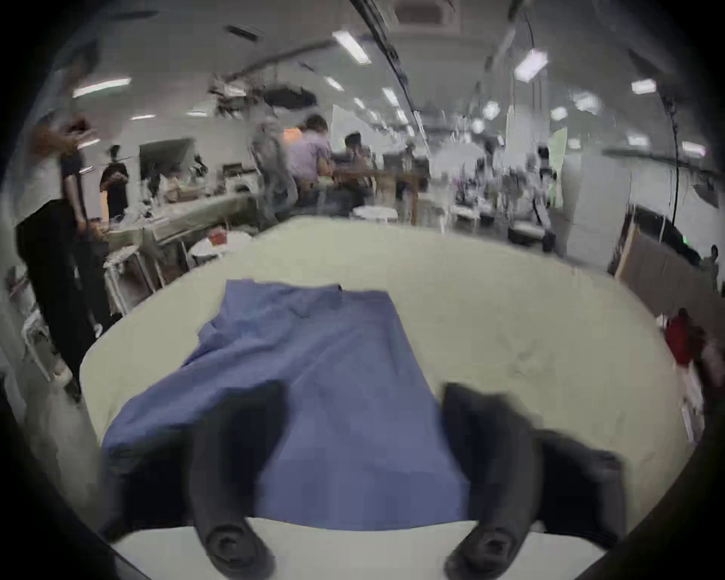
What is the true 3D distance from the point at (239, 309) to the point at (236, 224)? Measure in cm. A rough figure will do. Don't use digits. One hundred sixty-seven centimetres
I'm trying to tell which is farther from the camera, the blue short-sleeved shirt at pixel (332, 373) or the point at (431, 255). The point at (431, 255)
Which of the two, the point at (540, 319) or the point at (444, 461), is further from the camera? The point at (540, 319)
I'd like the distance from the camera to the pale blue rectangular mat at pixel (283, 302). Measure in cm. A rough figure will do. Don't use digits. Not in frame
